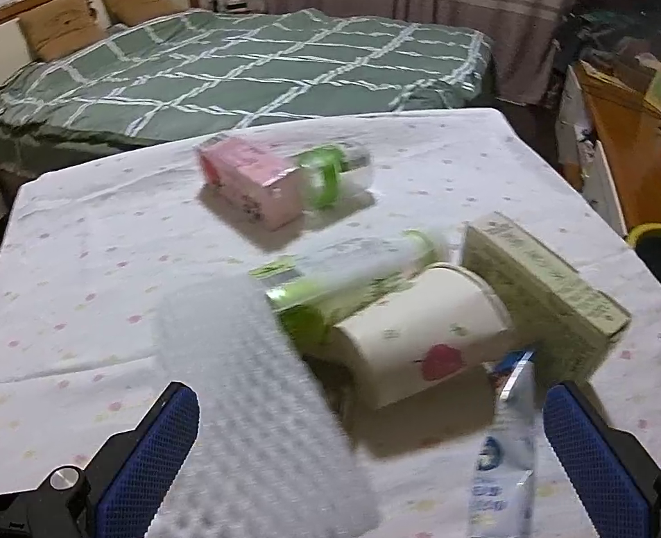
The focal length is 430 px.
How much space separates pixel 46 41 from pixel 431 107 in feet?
6.476

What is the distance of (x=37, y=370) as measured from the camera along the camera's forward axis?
10.36 inches

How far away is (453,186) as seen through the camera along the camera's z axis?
0.434 m

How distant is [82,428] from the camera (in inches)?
9.13

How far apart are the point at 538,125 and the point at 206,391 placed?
2786mm

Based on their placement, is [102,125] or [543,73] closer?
[102,125]

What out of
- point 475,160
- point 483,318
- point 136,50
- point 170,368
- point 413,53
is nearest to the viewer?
point 170,368

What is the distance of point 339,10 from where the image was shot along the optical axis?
2837 mm

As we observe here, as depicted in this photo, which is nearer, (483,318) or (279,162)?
(483,318)

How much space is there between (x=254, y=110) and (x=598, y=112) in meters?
1.128

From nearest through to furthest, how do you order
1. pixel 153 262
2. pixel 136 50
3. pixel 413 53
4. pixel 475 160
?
pixel 153 262, pixel 475 160, pixel 413 53, pixel 136 50

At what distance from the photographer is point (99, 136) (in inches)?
42.41

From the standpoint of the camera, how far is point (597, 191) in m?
0.989

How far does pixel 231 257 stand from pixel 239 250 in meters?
0.011

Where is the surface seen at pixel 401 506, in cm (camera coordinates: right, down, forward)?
(3.6, 12.7, 20.1)

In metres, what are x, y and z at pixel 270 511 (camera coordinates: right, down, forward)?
(-0.026, 0.096, 0.149)

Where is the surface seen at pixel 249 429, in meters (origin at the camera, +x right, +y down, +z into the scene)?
(-0.036, 0.068, 0.173)

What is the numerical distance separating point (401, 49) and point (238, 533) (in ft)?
5.884

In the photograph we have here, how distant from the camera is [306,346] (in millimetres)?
253

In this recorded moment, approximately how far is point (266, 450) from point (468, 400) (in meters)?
0.140

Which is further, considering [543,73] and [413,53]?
[543,73]

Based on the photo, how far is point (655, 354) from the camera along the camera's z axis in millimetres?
260

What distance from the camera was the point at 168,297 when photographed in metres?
0.217
